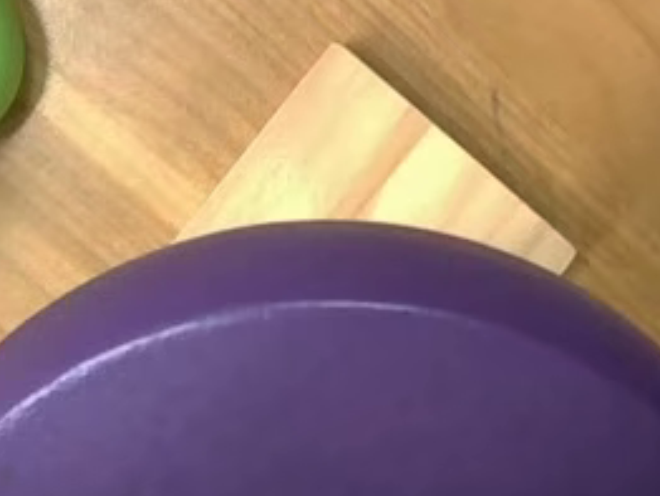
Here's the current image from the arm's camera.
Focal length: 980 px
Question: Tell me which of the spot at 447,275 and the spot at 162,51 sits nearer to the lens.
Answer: Pretty sure it's the spot at 447,275.

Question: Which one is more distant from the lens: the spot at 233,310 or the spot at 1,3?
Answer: The spot at 1,3 is the farther one.

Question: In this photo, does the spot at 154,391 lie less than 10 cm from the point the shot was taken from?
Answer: Yes

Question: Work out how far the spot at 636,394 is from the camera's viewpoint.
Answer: About 6.5 cm from the camera.

